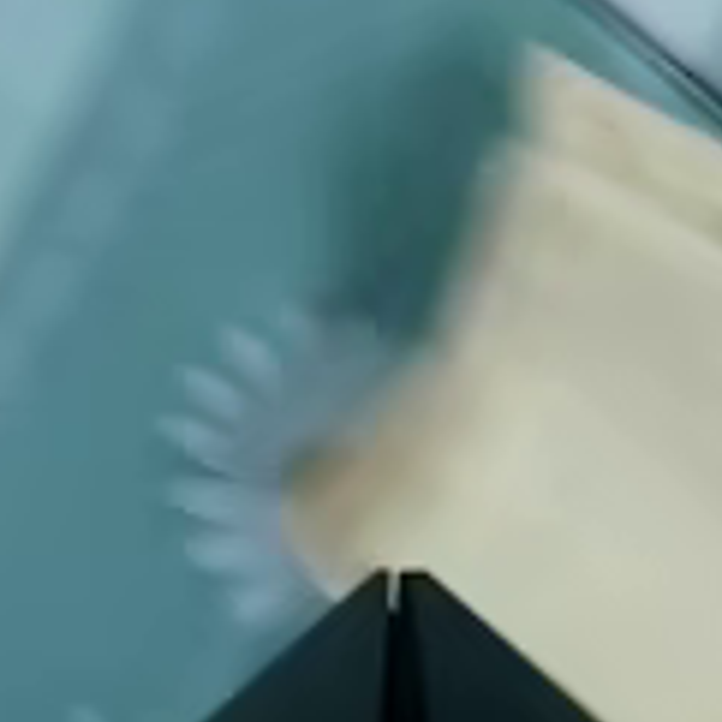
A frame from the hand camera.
Of the spot at (444, 719) and the spot at (557, 158), the more distant from the viewpoint is the spot at (557, 158).
In this image, the depth of the spot at (563, 110) is roughly 43.2cm.
The range from the camera to the spot at (545, 92) is 43.2cm.
